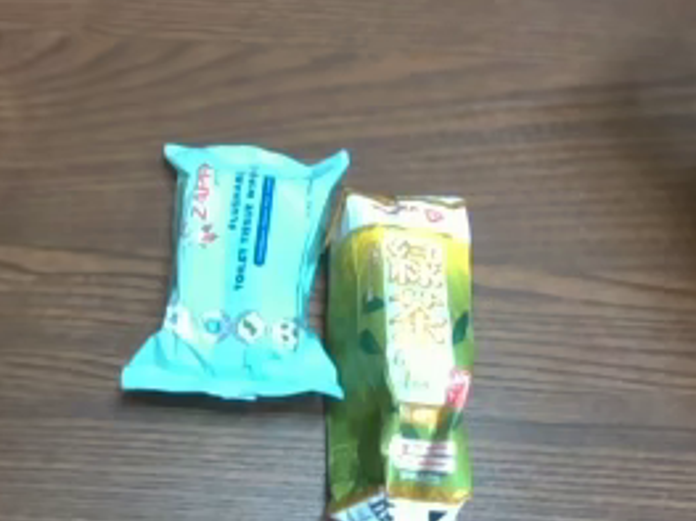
1. Point (305, 318) — depth (cm)?
34.6 centimetres
2. Point (342, 427) is less than 20 centimetres from camera, true?
No
3. Estimate the distance between the camera and point (625, 115). Use cm.
45.5 centimetres
